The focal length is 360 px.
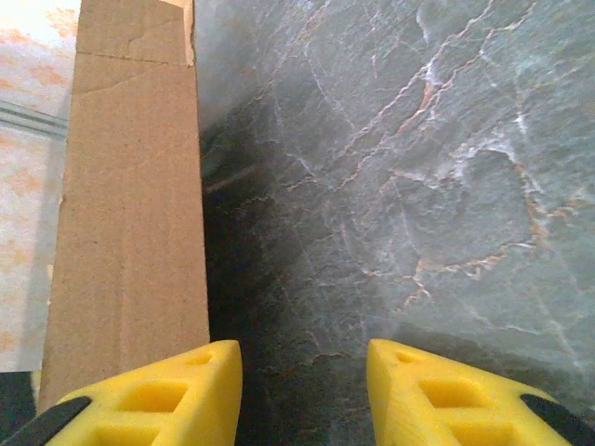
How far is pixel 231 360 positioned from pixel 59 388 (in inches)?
1.63

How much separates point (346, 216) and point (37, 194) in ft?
2.500

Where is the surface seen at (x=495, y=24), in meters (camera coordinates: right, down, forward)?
(0.050, -0.051, 0.093)

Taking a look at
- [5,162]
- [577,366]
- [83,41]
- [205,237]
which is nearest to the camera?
[577,366]

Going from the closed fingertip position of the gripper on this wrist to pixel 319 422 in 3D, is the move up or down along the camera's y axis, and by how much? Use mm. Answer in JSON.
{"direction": "down", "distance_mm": 29}

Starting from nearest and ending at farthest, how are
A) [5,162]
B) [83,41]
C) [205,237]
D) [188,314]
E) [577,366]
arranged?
[577,366], [188,314], [83,41], [205,237], [5,162]

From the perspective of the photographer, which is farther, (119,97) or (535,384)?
(119,97)

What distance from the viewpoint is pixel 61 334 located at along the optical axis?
3.51 inches

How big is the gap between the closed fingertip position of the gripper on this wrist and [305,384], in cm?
3.5

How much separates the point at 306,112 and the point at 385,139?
1.67 inches

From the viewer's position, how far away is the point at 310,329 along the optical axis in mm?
124

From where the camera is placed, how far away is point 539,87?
0.083m

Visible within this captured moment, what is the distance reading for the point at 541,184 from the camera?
80 millimetres

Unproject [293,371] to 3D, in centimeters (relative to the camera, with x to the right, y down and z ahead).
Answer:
(-0.3, 5.3, 12.7)

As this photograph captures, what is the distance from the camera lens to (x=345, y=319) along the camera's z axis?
11.4 centimetres

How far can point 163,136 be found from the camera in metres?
0.119

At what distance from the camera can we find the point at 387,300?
10.4 centimetres

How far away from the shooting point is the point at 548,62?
83 millimetres

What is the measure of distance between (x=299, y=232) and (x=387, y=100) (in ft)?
0.180

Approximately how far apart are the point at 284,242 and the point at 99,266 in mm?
65

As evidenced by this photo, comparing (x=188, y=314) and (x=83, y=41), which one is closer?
(x=188, y=314)

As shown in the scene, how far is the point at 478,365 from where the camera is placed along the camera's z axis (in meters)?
0.084

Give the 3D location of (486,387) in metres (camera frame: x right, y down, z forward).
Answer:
(0.034, 0.031, 0.066)

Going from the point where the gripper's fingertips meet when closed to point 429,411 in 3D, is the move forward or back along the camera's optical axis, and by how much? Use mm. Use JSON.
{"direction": "back", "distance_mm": 34}

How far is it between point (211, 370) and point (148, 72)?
10.4 centimetres

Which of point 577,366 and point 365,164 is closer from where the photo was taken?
point 577,366

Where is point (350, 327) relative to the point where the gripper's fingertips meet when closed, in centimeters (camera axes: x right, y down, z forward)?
(1.5, -0.2, 1.9)
